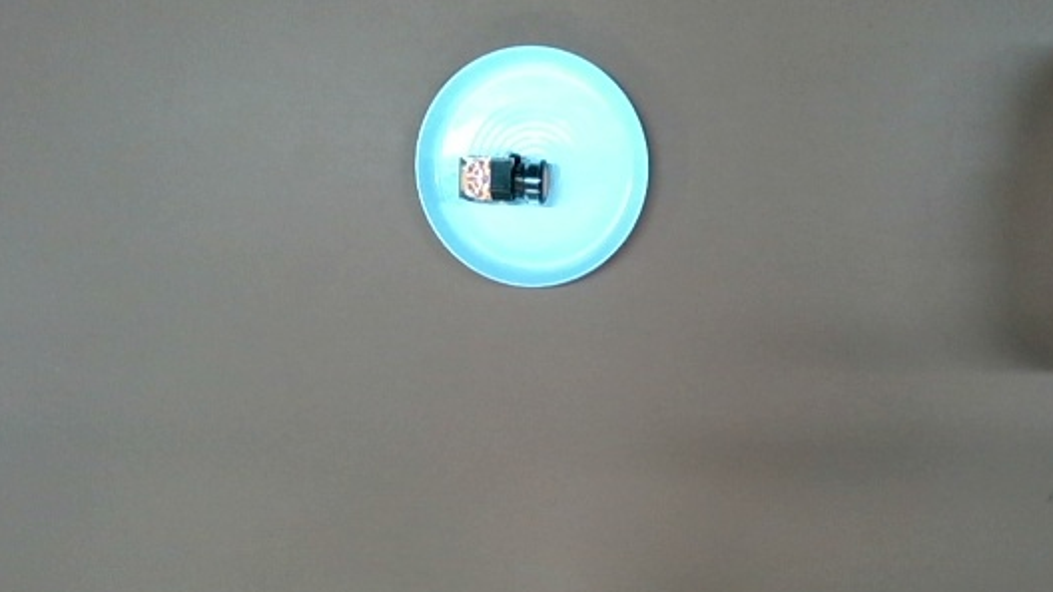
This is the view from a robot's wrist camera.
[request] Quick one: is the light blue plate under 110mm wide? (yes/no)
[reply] No.
